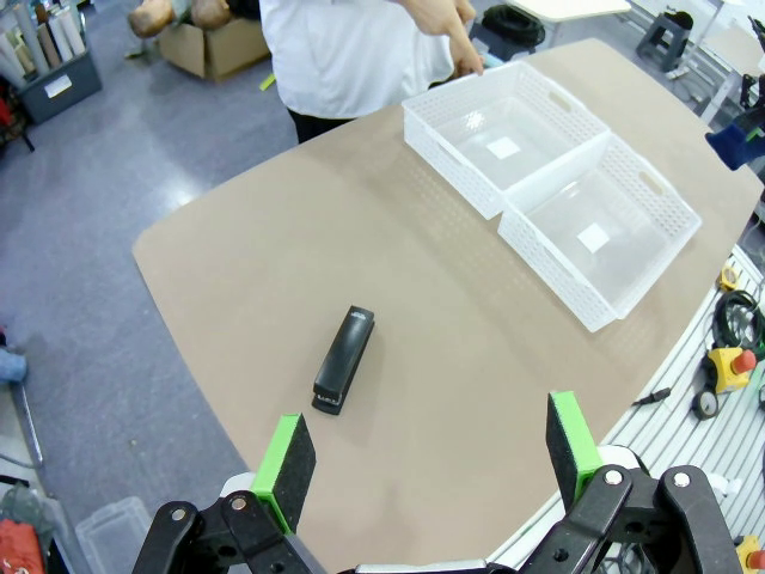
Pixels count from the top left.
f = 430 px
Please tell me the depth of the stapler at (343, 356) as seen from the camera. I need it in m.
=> 0.445 metres
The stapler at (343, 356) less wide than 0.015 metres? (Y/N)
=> N
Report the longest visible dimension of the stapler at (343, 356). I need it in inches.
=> 4.7 inches
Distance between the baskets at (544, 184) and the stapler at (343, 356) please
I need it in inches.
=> 14.9 inches
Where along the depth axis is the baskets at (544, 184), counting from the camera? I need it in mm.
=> 584 millimetres
